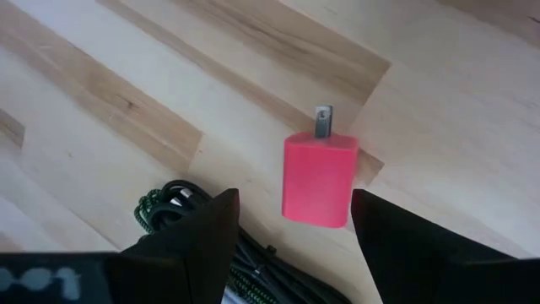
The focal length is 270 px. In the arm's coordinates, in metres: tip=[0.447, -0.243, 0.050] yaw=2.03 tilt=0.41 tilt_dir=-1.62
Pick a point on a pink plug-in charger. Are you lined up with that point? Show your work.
Pink plug-in charger: pixel (319, 163)
Where the gripper would land: (309, 188)
Offset right in the picture ≈ 0.005 m
Offset up in the picture ≈ 0.012 m
Picture right, in the arm's axes = (cos(yaw), sin(yaw)) = (cos(2.03), sin(2.03)) = (-0.443, 0.896)
Picture up, in the arm's axes = (-sin(yaw), cos(yaw)) = (-0.896, -0.443)
Move = offset right × picture right + offset up × picture up = 0.005 × (-0.443, 0.896) + 0.012 × (-0.896, -0.443) = (-0.013, -0.001) m
New position = tip + move = (0.447, -0.243) + (-0.013, -0.001) = (0.434, -0.244) m
Length of the move = √((-0.013)² + (-0.001)²) = 0.013 m
Lined up (within 0.02 m)? 0.013 < 0.02, so yes
